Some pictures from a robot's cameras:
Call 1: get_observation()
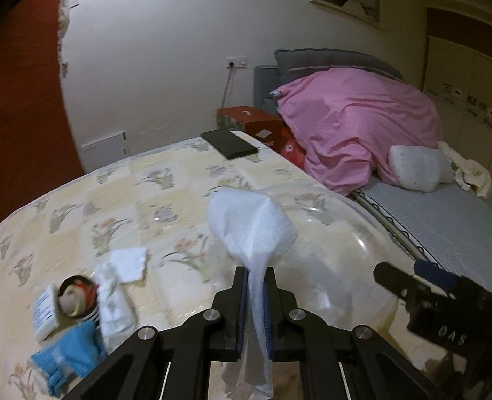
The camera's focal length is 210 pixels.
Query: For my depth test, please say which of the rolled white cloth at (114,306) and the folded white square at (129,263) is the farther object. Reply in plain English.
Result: Of the pair the rolled white cloth at (114,306) and the folded white square at (129,263), the one farther out is the folded white square.
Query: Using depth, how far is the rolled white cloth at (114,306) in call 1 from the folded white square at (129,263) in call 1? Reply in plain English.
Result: The actual distance between the rolled white cloth at (114,306) in call 1 and the folded white square at (129,263) in call 1 is close to 7.0 centimeters.
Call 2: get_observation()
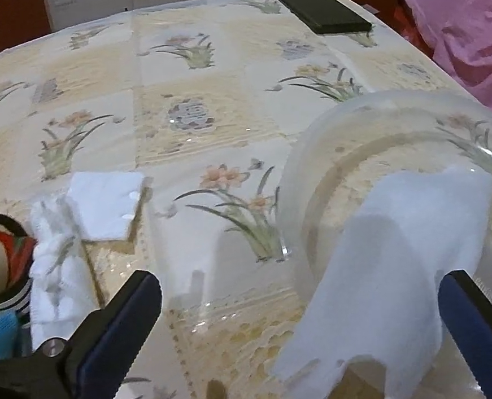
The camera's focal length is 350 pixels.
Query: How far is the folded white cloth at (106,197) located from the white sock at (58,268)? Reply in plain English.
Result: Straight-line distance, the folded white cloth at (106,197) to the white sock at (58,268): 6.2 centimeters.
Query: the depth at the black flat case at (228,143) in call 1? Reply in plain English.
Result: Measured from the camera, the black flat case at (228,143) in call 1 is 49.7 centimeters away.
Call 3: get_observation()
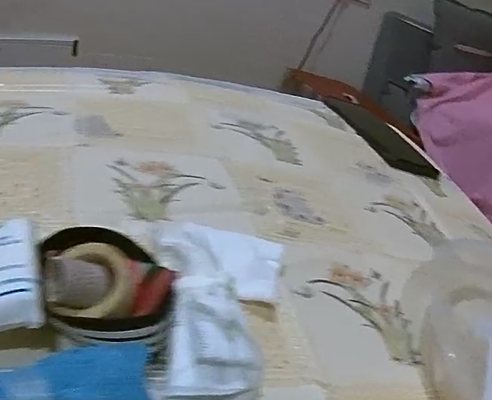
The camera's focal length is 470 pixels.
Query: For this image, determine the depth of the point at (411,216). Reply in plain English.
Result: The camera is separated from the point at (411,216) by 40.3 centimeters.
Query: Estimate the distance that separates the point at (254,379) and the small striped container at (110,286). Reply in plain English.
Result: The straight-line distance between the point at (254,379) and the small striped container at (110,286) is 7.1 centimeters.
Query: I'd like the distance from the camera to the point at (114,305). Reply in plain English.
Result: The point at (114,305) appears at a camera distance of 17.6 centimeters.
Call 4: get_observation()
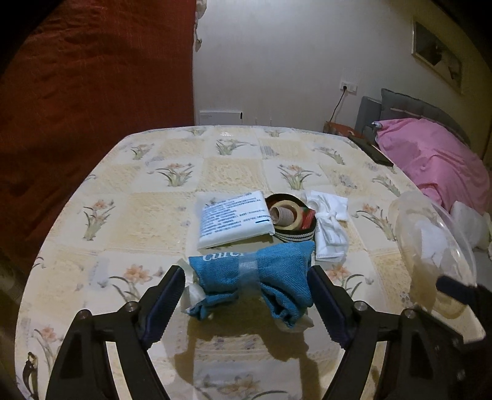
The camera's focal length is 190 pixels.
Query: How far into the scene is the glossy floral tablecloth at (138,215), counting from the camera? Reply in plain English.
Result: The depth of the glossy floral tablecloth at (138,215) is 22.2 centimeters.
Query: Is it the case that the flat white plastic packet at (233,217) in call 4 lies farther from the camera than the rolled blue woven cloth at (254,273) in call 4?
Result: yes
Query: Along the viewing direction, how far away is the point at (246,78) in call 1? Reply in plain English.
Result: Relative to the camera, the point at (246,78) in call 1 sits at a depth of 161.6 centimeters.
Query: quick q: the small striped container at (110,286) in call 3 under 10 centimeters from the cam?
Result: no
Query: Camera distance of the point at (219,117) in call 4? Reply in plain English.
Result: In camera coordinates, the point at (219,117) in call 4 has a depth of 160.5 centimeters.
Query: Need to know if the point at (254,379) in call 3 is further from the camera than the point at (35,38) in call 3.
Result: no
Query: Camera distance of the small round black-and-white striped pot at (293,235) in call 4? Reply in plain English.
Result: The small round black-and-white striped pot at (293,235) in call 4 is at a depth of 19.3 centimeters.
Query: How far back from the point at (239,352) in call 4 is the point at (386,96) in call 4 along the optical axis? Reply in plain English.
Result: Measured from the camera, the point at (386,96) in call 4 sits behind the point at (239,352) in call 4 by 93.6 centimeters.
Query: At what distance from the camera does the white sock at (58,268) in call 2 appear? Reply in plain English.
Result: The scene depth at the white sock at (58,268) in call 2 is 15.8 centimeters.
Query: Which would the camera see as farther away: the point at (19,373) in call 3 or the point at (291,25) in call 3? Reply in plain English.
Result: When the point at (19,373) in call 3 and the point at (291,25) in call 3 are compared by camera distance, the farther is the point at (291,25) in call 3.
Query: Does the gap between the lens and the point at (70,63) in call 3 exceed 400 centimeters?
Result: no
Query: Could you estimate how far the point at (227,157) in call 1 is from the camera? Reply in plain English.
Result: The point at (227,157) in call 1 has a depth from the camera of 45.0 centimeters.
